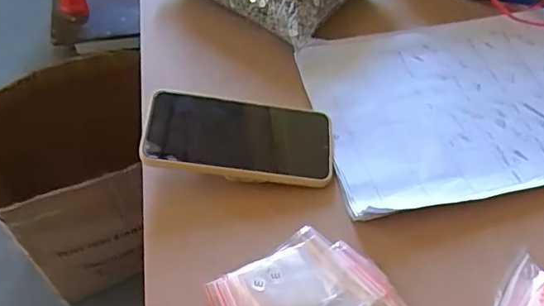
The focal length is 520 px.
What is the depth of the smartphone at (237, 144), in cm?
44.3
